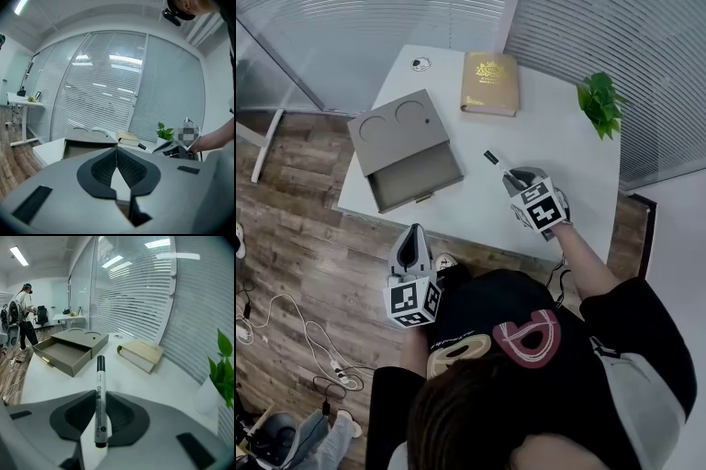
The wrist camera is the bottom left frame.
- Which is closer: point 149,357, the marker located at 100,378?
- The marker located at 100,378.
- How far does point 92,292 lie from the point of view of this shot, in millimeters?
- Roughly 896 mm.
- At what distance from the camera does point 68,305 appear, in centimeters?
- Roughly 253.3 cm.
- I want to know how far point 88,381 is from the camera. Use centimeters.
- Roughly 18.7 cm.
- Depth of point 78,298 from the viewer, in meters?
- Roughly 1.409 m.
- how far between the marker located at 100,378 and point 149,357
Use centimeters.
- Roughly 20.9 cm.
